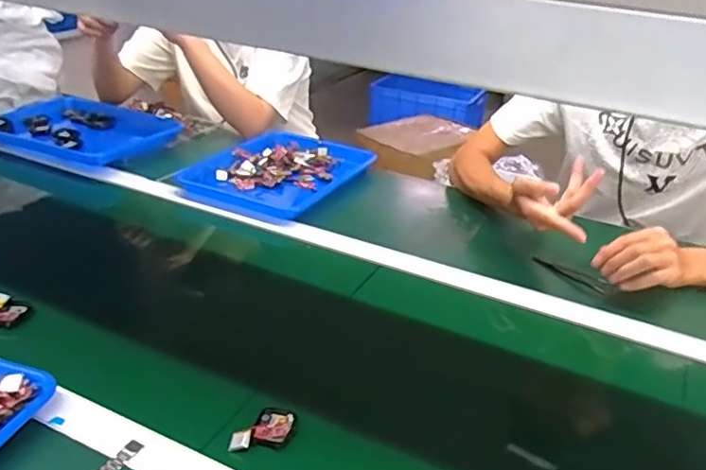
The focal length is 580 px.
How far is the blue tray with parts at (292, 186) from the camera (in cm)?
107.3
